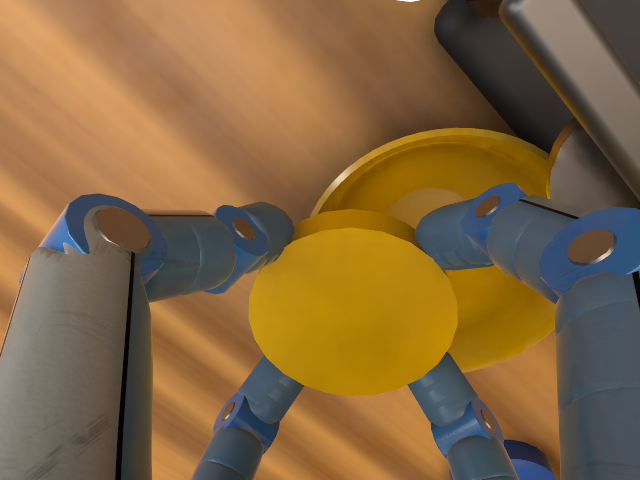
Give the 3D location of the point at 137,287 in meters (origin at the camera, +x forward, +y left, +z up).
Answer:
(0.064, 0.028, -0.007)

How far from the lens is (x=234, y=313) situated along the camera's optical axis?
0.230m

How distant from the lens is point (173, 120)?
0.182m

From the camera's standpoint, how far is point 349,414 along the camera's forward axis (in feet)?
0.855

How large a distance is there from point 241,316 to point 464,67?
0.164m

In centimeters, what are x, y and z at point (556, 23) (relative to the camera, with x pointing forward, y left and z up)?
(7.9, -4.5, 4.2)

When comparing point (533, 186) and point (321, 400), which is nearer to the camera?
point (533, 186)

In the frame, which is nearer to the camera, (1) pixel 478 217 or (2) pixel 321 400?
(1) pixel 478 217

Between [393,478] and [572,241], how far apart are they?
274mm

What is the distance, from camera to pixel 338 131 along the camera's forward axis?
17.8 cm

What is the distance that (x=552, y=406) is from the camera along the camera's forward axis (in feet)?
0.795

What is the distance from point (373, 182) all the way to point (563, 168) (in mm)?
79

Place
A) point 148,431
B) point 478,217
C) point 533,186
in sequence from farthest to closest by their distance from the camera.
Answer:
point 533,186
point 478,217
point 148,431

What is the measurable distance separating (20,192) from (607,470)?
9.72 inches

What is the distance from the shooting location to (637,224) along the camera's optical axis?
0.202ft

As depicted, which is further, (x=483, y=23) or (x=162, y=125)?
(x=162, y=125)

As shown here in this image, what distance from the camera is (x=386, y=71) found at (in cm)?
16.5

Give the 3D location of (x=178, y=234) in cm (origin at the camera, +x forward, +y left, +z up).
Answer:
(8.0, 2.7, 0.1)

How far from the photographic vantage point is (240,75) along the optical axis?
0.561 ft

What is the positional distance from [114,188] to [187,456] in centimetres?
20.4

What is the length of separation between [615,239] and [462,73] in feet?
0.396

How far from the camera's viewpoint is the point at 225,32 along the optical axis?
0.164 m

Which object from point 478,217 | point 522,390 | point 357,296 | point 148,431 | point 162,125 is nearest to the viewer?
point 148,431
